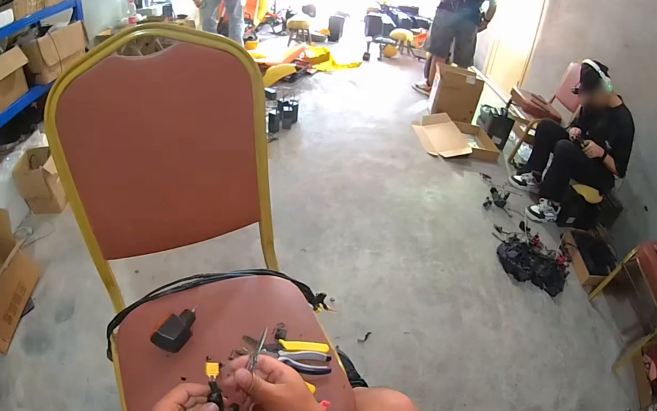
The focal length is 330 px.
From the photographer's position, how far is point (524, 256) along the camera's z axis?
1364mm

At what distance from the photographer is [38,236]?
1040mm

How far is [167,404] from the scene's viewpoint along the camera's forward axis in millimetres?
299

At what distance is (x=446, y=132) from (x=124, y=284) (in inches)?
82.69

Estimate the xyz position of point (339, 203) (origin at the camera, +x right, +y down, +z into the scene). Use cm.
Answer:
(5.0, -0.8, 151.5)

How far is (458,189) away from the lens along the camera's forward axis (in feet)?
5.729

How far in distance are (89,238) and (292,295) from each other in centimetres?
41.5

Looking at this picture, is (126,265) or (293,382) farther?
(126,265)

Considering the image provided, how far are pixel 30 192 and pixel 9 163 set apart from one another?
0.191m

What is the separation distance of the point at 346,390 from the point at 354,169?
1326 millimetres

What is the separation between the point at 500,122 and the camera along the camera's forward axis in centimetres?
207.2

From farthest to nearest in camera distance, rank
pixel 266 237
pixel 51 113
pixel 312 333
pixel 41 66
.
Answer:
1. pixel 41 66
2. pixel 266 237
3. pixel 312 333
4. pixel 51 113

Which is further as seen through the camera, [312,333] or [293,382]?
[312,333]

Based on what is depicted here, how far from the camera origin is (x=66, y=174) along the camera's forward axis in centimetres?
41.6

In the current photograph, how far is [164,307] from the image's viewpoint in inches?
21.57

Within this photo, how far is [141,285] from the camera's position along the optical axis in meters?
1.020

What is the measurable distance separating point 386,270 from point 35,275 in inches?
56.18

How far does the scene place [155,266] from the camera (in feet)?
3.696

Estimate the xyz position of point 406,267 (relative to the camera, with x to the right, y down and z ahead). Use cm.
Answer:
(32.5, 25.3, 131.8)

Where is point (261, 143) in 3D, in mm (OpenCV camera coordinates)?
(-125, -117, 603)

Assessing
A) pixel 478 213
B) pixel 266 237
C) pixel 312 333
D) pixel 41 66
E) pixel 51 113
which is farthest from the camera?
pixel 478 213

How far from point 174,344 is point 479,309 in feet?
3.800
